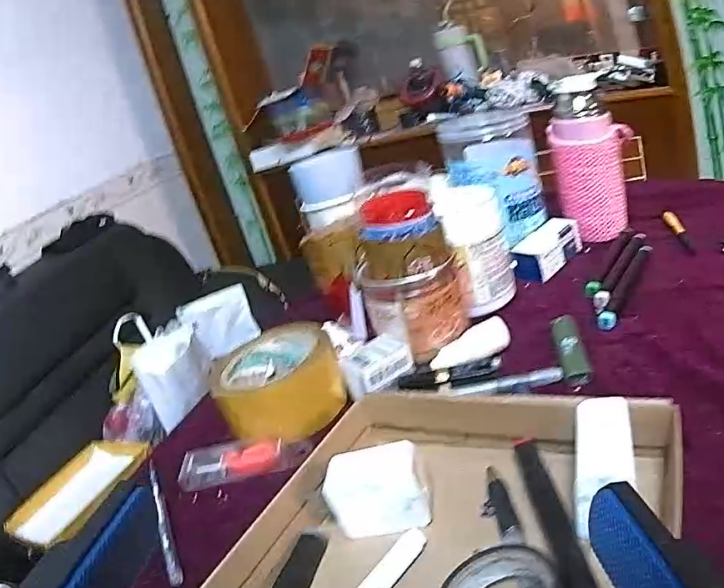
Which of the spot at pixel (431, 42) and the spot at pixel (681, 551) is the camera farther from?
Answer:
The spot at pixel (431, 42)
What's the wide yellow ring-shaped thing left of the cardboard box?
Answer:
It's a roll of packing tape.
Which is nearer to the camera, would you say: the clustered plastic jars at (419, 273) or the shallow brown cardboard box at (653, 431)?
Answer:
The shallow brown cardboard box
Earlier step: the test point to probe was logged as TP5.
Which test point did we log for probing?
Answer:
The logged test point was TP5.
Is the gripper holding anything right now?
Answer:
Nothing, the jaws are open.
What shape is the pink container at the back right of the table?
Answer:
It's roughly cylindrical, like an upright bottle.
